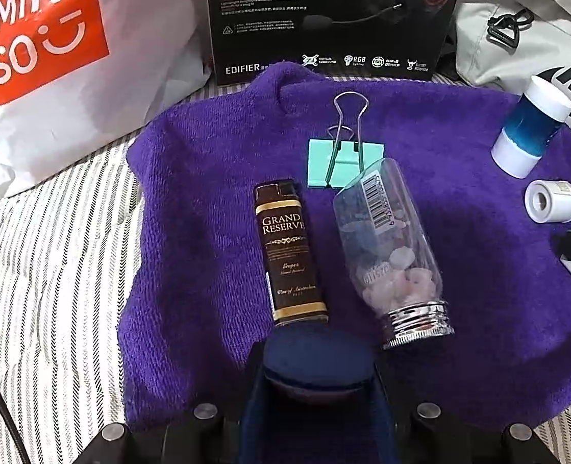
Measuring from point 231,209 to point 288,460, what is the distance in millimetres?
121

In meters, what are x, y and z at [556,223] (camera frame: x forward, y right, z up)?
(0.159, 0.188, 0.013)

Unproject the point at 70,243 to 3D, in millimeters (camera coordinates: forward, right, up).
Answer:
(163, -135, -3)

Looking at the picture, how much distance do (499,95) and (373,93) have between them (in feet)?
0.389

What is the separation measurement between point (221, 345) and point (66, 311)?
9.8cm

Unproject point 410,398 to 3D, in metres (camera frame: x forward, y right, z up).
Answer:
(0.071, 0.033, -0.045)

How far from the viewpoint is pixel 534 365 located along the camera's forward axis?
0.352 feet

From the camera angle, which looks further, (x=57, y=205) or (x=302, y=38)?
(x=302, y=38)

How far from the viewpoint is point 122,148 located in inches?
8.17

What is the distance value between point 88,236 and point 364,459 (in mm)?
188

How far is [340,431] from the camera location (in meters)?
0.100

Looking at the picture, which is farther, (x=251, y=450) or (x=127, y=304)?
(x=127, y=304)

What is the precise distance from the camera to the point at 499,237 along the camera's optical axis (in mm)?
151

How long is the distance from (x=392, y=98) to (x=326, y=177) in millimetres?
81

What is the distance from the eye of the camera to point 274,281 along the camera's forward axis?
0.130 m

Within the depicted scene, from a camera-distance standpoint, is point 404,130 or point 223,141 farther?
point 404,130

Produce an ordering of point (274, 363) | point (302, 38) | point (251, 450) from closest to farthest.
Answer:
point (251, 450) → point (274, 363) → point (302, 38)

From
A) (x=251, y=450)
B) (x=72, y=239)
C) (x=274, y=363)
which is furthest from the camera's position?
(x=72, y=239)

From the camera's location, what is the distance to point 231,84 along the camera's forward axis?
0.246m

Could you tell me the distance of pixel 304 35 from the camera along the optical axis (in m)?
0.218

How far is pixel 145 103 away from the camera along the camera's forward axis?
7.77 inches

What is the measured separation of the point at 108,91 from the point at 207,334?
16.2 cm

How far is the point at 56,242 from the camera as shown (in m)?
0.164
